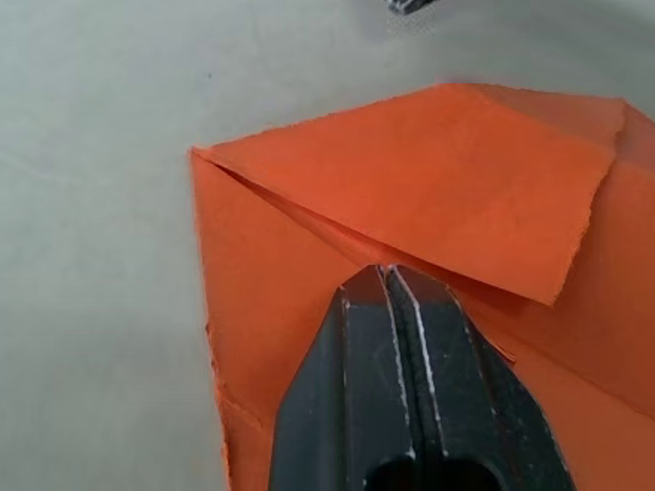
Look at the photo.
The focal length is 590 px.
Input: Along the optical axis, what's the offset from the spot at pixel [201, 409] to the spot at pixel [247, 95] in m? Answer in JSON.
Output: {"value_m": 0.043}
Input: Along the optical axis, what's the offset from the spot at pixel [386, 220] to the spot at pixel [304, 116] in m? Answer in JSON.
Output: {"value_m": 0.022}
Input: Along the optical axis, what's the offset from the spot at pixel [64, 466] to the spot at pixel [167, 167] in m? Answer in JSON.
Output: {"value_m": 0.036}
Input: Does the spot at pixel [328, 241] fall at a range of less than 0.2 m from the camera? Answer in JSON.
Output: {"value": true}
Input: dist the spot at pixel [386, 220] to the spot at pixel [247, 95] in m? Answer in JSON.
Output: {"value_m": 0.048}
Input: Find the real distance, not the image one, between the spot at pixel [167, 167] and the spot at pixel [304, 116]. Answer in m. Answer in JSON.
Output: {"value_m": 0.032}
